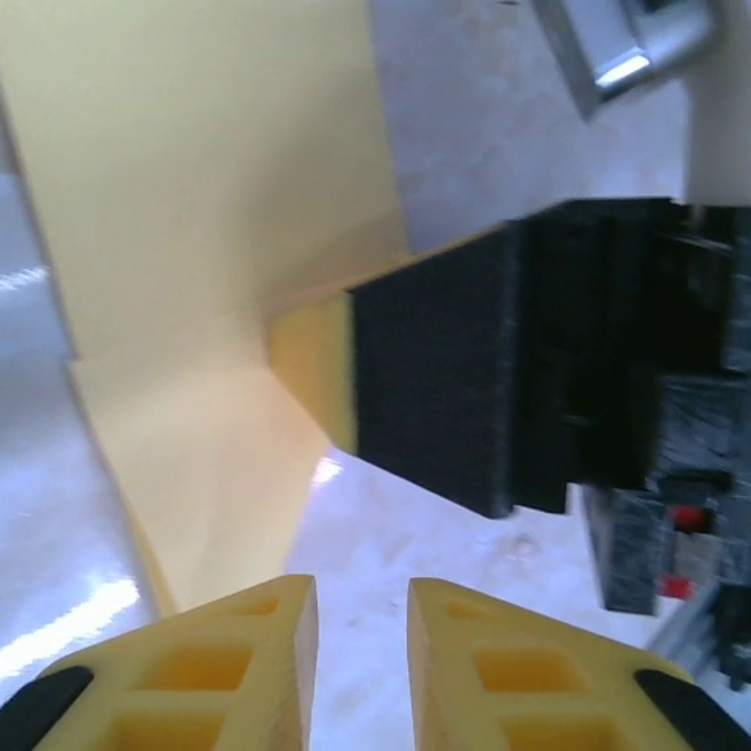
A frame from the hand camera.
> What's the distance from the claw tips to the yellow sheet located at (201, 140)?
Approx. 108 mm
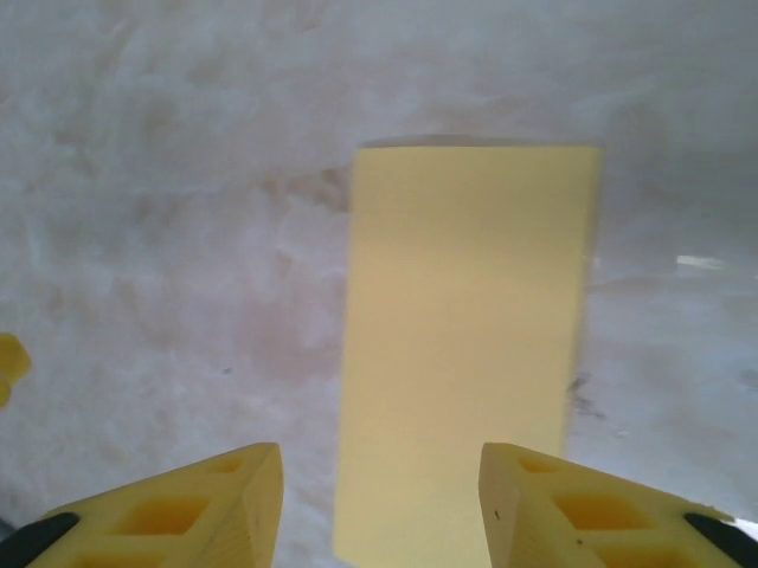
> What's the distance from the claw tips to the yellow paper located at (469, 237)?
Approx. 115 mm
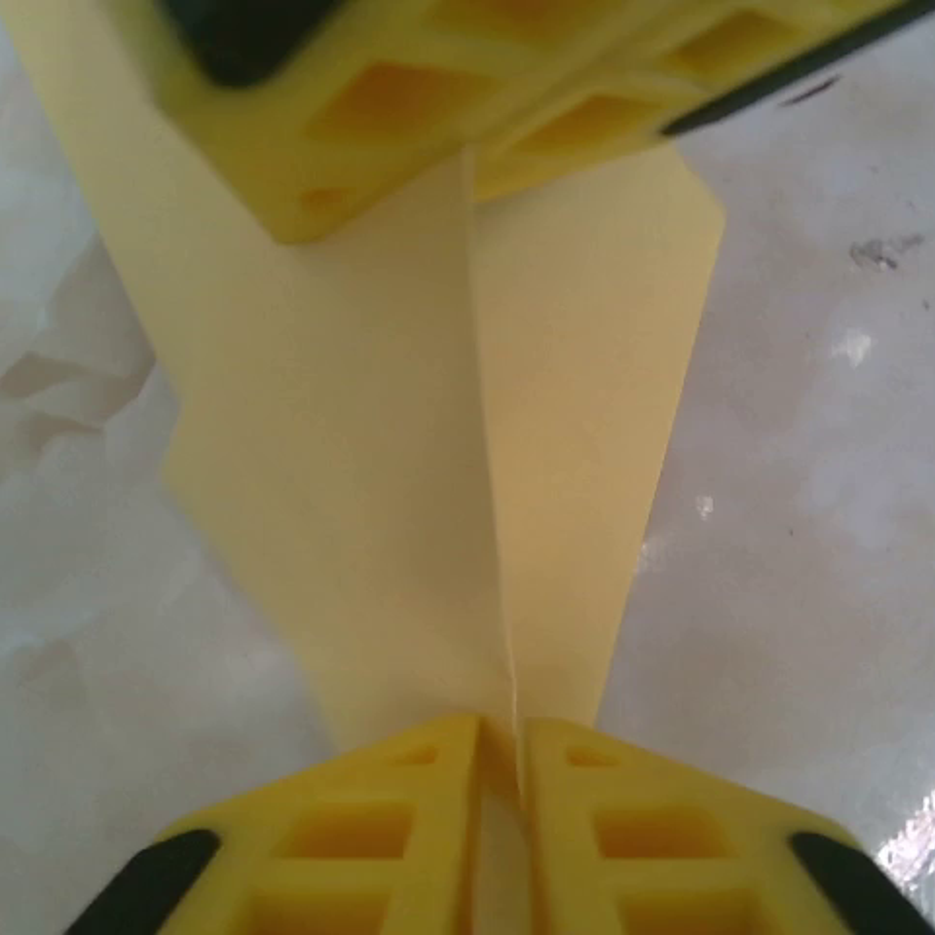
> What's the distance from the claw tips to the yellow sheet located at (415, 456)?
Approx. 47 mm
